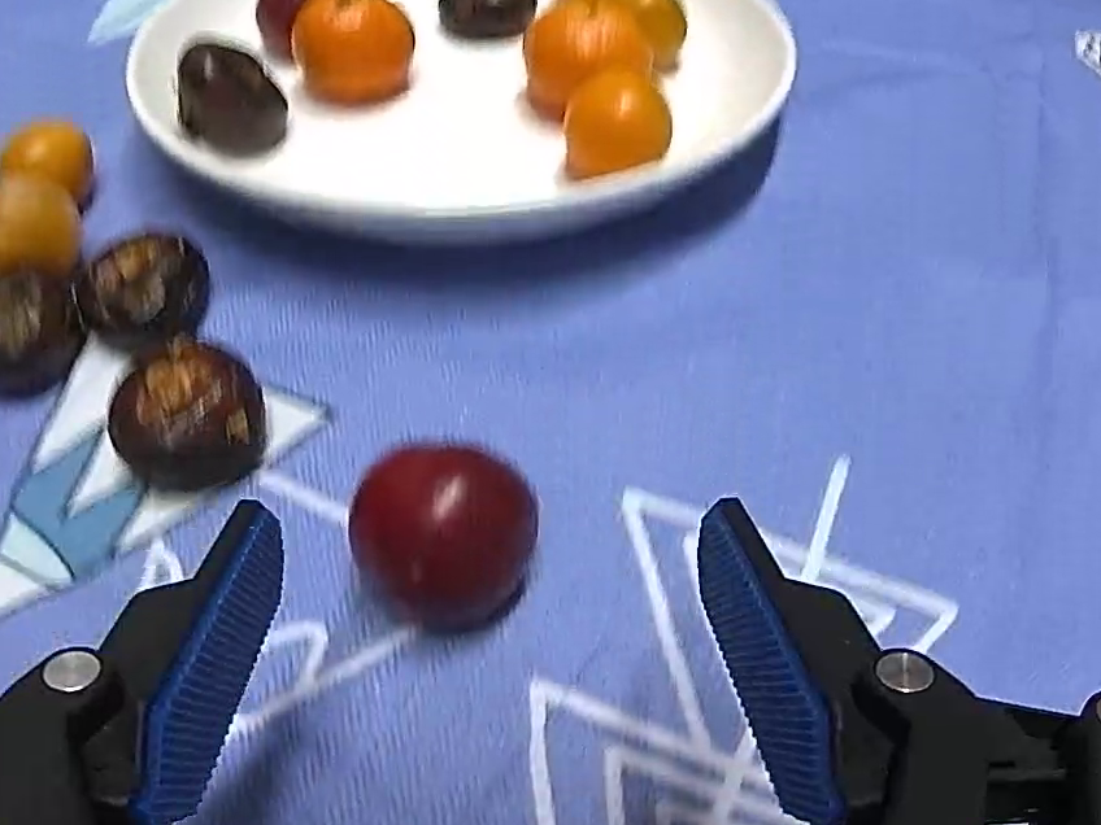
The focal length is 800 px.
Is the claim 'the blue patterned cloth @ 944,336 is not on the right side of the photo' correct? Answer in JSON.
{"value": "no"}

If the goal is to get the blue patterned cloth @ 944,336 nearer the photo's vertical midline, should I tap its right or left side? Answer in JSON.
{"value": "right"}

